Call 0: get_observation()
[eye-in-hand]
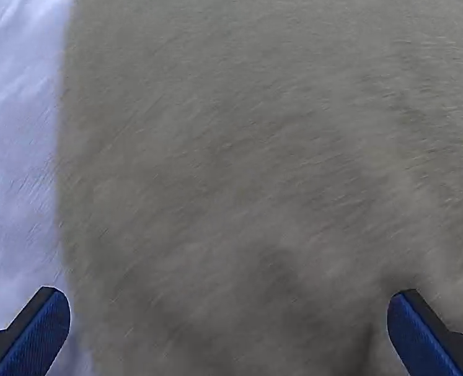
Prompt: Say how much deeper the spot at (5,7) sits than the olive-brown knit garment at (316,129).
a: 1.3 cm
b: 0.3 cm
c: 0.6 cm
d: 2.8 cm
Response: d

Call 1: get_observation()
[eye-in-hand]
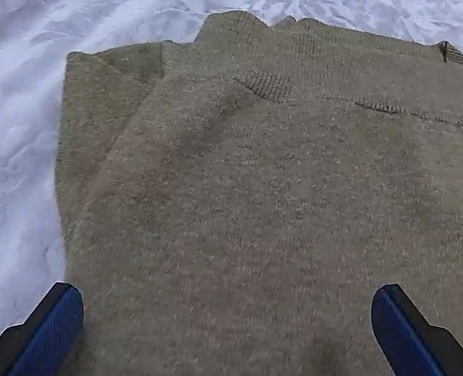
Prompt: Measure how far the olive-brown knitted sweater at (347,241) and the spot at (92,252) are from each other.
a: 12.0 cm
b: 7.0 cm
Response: a

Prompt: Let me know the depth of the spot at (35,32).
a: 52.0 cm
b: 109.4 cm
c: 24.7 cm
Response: c

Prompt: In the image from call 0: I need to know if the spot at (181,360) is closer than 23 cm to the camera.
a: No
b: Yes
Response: b

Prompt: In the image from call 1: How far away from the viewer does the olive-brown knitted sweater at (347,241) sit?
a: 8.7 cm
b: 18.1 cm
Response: b

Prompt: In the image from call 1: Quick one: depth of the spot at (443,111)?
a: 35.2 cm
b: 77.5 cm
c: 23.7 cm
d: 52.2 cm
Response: c

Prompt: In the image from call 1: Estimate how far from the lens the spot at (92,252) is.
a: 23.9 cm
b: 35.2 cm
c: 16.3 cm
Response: c

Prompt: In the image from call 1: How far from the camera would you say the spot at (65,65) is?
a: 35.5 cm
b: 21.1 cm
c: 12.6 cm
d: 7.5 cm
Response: b

